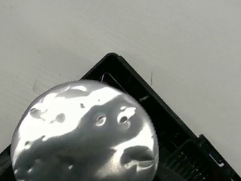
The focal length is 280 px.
How far to the left or right of where the gripper is pointing is the silver-lidded bottle near x=85, y=151? (Unit: centimetres) My estimate is 0.3cm to the right.
Give me the depth of the silver-lidded bottle near x=85, y=151. (Unit: centimetres) Around 10.1cm.
